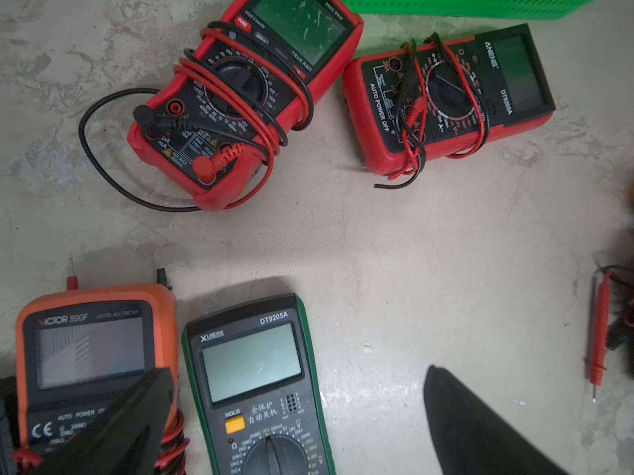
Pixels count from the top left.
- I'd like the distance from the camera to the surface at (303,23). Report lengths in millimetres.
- 178 mm
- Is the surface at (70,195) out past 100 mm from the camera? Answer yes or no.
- Yes
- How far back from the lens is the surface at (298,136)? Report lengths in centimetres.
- 22.2 cm
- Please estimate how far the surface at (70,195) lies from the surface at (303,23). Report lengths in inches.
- 8.0 in
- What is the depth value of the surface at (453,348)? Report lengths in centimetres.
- 24.0 cm
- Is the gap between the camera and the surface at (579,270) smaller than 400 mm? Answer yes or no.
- Yes
